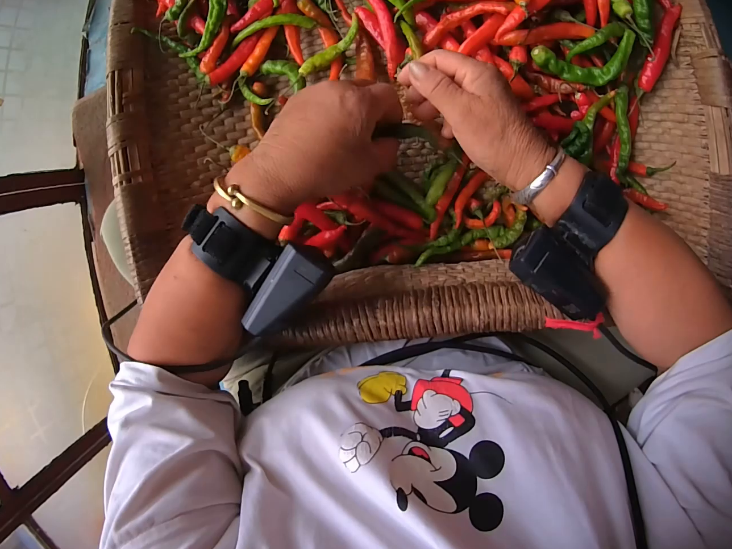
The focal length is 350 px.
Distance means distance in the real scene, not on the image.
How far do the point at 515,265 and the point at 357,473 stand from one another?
0.151 meters

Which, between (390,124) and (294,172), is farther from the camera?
(390,124)

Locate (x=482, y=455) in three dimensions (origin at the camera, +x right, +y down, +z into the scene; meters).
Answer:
(0.071, 0.105, 0.178)

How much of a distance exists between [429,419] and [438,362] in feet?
0.266

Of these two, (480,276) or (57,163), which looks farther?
(57,163)

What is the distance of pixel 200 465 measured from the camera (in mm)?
166

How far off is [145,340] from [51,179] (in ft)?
3.331

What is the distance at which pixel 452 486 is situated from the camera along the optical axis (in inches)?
6.46

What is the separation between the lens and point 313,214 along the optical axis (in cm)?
31.9

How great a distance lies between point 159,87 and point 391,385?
34.8 cm

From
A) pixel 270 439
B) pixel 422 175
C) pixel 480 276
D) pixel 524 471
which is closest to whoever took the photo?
pixel 524 471

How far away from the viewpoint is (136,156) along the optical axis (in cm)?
25.8

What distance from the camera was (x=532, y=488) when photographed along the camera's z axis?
15.1 cm

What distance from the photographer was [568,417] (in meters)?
0.190

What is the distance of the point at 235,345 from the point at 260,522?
12.5 cm

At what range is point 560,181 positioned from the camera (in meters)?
0.188

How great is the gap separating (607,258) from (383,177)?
20.4 centimetres

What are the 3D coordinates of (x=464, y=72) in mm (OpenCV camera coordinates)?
(67, -132, 196)

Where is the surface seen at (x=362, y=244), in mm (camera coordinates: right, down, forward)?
(-3, -29, 333)

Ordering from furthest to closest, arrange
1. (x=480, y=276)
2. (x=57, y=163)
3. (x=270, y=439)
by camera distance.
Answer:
(x=57, y=163) → (x=480, y=276) → (x=270, y=439)

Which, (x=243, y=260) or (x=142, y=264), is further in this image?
(x=142, y=264)

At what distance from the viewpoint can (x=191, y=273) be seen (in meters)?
0.207

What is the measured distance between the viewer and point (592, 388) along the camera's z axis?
0.251m
